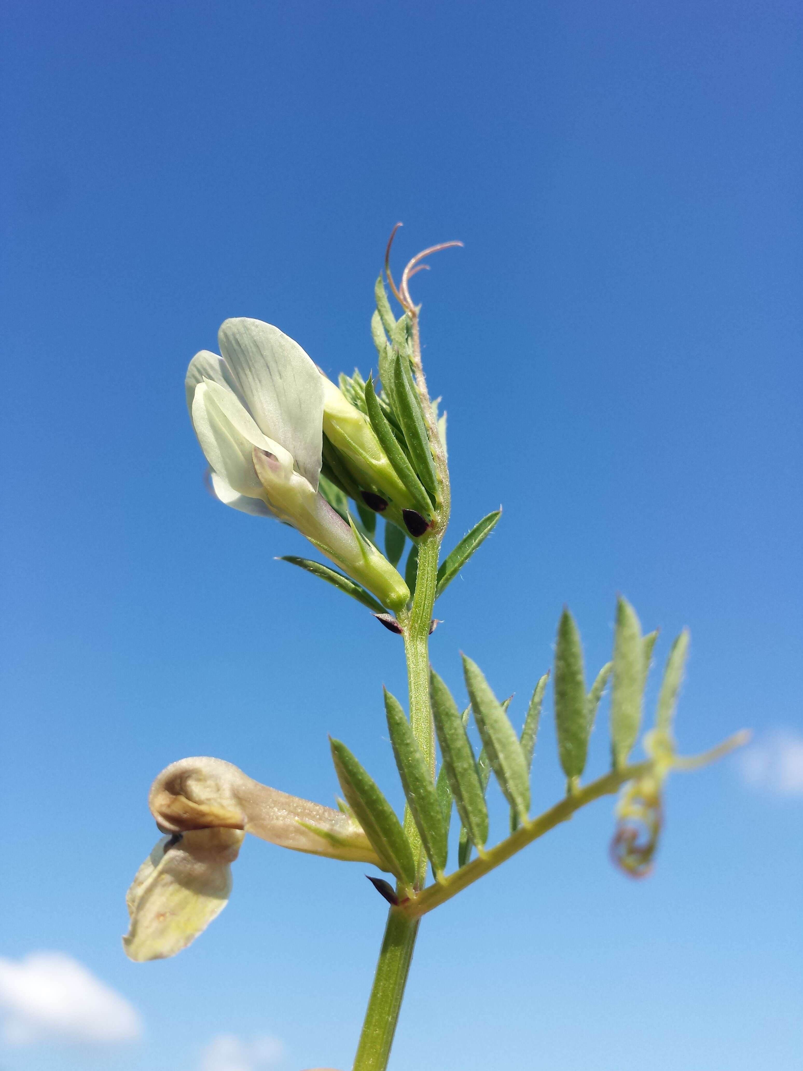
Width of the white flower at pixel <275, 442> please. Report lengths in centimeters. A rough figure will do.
1 centimeter
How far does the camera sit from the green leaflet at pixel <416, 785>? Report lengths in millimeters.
71 millimeters
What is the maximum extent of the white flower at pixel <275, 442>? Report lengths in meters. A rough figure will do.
0.03 meters
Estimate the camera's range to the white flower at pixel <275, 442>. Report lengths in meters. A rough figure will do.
0.09 meters
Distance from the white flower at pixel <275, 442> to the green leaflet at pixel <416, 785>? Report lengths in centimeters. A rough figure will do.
3 centimeters
